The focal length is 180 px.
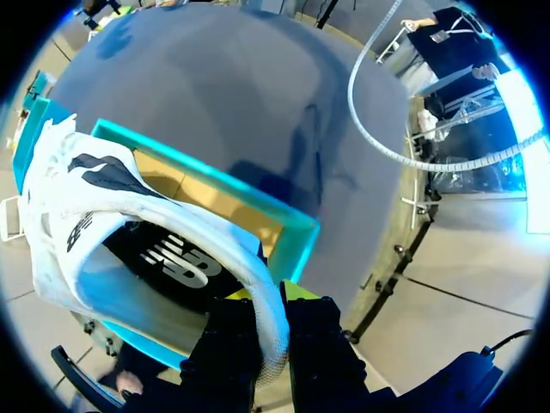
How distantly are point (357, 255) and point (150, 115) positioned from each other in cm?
56.6

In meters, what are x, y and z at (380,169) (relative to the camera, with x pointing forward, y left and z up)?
(0.388, -0.264, 0.101)

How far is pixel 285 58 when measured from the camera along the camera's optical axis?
0.352m

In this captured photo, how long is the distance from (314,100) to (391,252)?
4.697 feet

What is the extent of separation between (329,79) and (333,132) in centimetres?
16.8

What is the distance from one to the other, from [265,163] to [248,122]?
94 millimetres

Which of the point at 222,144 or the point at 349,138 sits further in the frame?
the point at 349,138

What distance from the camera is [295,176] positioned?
34.9cm

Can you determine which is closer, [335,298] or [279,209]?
[279,209]

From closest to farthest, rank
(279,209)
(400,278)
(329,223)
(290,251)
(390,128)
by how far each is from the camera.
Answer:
(279,209), (290,251), (329,223), (390,128), (400,278)

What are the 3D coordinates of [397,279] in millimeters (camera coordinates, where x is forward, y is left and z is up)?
(1222, -1068, -589)

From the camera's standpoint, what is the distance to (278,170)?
344mm

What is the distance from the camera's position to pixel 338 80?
0.375 m

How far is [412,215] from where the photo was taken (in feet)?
4.366

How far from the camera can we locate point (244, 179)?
0.333m

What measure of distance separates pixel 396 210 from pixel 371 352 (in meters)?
1.160

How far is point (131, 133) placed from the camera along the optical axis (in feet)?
0.550

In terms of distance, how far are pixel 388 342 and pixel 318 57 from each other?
5.208 feet

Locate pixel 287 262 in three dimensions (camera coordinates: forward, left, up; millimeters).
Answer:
(236, -18, -70)

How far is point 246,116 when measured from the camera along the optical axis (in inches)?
13.16

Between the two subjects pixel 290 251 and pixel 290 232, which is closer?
pixel 290 251

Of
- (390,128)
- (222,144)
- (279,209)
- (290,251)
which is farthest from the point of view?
(390,128)

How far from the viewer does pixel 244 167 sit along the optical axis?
333 millimetres
